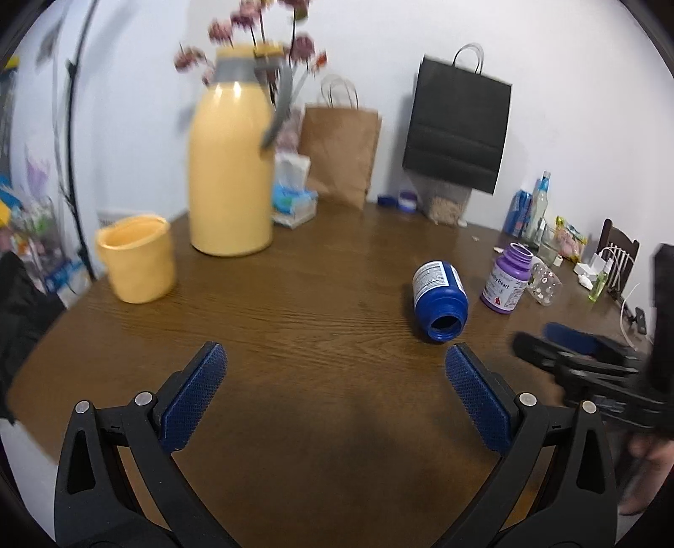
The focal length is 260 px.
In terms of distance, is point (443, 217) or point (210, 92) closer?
point (210, 92)

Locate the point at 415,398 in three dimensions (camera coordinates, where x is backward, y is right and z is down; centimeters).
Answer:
(-20.5, 7.2, 11.6)

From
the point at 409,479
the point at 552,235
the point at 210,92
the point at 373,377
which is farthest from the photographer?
the point at 552,235

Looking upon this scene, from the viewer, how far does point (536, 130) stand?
568 mm

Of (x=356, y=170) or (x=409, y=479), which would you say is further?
(x=356, y=170)

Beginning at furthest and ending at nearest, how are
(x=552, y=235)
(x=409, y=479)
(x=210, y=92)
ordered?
1. (x=552, y=235)
2. (x=210, y=92)
3. (x=409, y=479)

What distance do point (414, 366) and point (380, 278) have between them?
0.160 meters

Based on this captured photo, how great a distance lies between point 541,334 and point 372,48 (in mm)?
768

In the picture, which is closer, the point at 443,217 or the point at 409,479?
the point at 409,479

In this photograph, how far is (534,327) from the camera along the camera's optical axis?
12.32 inches

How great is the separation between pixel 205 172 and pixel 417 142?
1.591ft

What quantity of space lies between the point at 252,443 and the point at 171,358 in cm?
11.2

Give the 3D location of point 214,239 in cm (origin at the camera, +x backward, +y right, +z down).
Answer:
(-34.1, -17.1, -4.2)

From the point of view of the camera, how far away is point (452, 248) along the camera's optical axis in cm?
52.3

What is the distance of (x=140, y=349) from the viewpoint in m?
0.192

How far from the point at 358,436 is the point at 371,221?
479 mm

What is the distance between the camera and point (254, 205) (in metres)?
0.347

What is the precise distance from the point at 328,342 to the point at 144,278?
8.54 inches

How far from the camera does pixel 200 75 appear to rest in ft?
1.810

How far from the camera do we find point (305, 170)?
0.457 m

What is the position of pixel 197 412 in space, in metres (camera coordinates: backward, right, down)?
(-0.074, -0.050, 0.052)

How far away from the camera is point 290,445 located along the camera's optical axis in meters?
0.155

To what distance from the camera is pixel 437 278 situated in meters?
0.275
